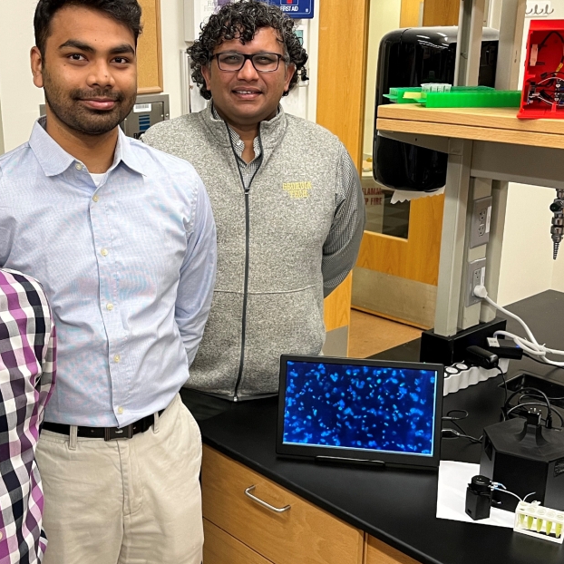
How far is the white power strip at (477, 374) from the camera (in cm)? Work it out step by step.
Opposite edges: (443, 392), (505, 369)
Real size ≈ 15.7 cm
Apparent size = √((505 − 443)² + (392 − 369)²) = 66 px
Focal length ≈ 820 px
Distance from the camera = focal length × real size / apparent size = 820 × 15.7 / 66 = 195.1 cm
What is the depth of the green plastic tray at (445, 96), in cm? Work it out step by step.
Opposite edges: (385, 96), (521, 96)
Real size ≈ 29.5 cm
Apparent size = 521 − 385 = 136 px
Distance from the camera = focal length × real size / apparent size = 820 × 29.5 / 136 = 177.9 cm
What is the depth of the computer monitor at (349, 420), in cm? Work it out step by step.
Opposite edges: (278, 407), (440, 418)
Real size ≈ 32.3 cm
Apparent size = √((440 − 278)² + (418 − 407)²) = 162 px
Distance from the camera = focal length × real size / apparent size = 820 × 32.3 / 162 = 163.5 cm
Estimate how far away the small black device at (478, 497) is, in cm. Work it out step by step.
Opposite edges: (479, 474), (477, 519)
Real size ≈ 7.9 cm
Apparent size = √((479 − 477)² + (519 − 474)²) = 45 px
Distance from the camera = focal length × real size / apparent size = 820 × 7.9 / 45 = 144.0 cm
